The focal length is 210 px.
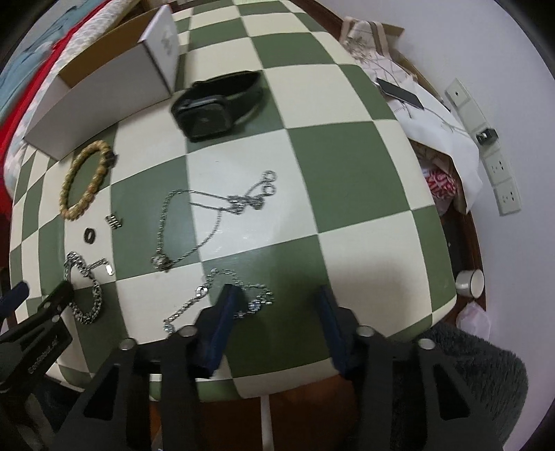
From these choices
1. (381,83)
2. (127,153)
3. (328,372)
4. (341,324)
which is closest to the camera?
(341,324)

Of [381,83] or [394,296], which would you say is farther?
[381,83]

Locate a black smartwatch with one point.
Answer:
(215, 104)

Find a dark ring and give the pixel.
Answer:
(91, 236)

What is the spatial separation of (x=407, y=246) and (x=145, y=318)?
19.3 centimetres

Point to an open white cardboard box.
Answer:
(104, 83)

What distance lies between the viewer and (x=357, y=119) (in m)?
0.147

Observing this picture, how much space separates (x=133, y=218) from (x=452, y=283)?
0.257 meters

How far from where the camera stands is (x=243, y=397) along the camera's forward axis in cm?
11.6

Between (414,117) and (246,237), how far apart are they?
0.567 meters

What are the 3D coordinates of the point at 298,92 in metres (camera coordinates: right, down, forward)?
(0.019, -0.121, 0.151)

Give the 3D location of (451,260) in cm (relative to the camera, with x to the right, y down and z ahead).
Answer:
(61.7, 8.9, 56.6)

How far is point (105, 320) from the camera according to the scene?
12.2 centimetres

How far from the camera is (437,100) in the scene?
0.432 meters

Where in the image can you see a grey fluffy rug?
(479, 378)

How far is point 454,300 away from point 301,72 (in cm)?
24.3

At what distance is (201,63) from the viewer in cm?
16.0

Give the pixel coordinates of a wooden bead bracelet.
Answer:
(85, 180)

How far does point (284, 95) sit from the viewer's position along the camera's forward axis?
0.493ft

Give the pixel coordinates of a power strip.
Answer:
(486, 146)

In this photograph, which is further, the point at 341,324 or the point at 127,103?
the point at 127,103

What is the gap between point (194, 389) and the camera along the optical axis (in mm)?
52

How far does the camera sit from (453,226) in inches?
22.96
